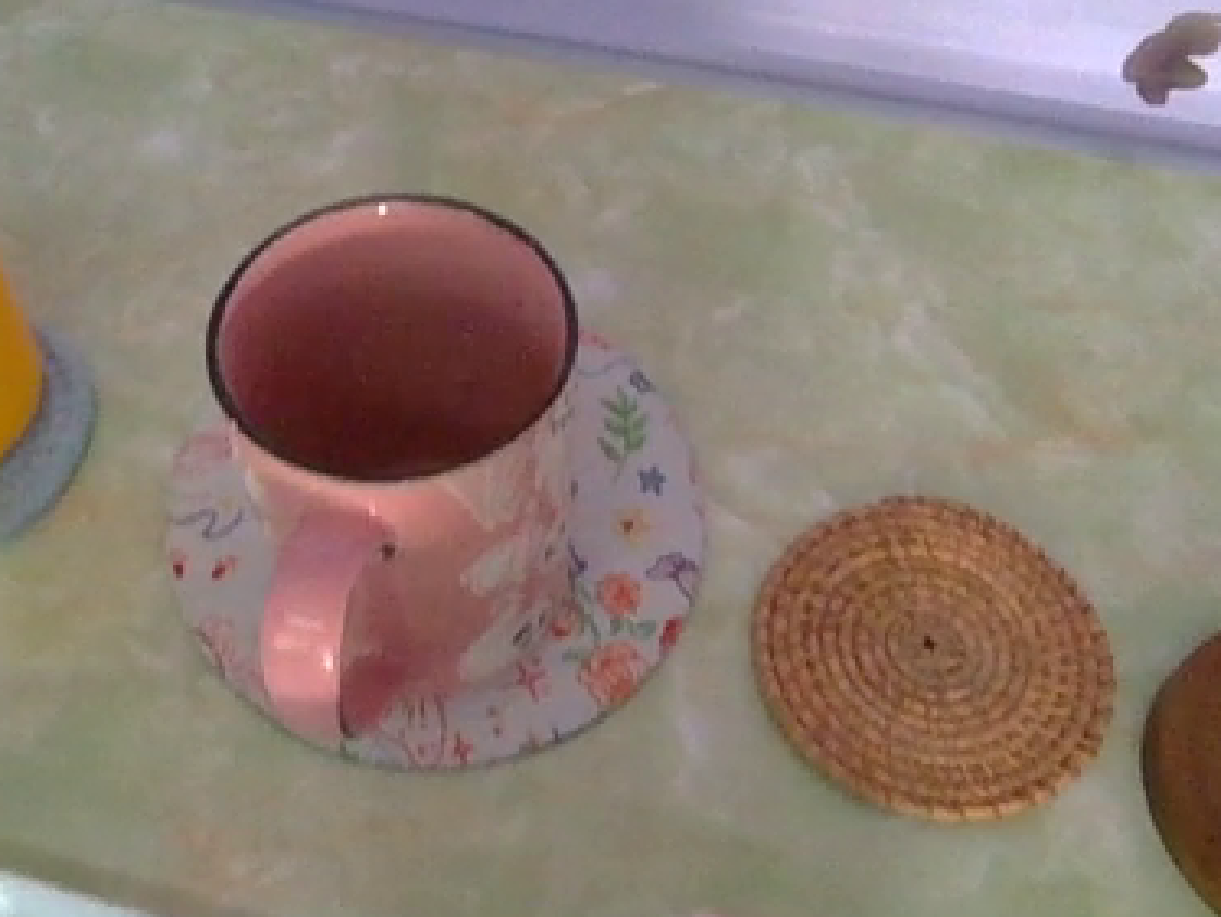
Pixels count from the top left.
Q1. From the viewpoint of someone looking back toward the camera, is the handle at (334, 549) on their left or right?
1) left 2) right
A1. 2

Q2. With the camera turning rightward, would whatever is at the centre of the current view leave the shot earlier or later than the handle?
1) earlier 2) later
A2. 2

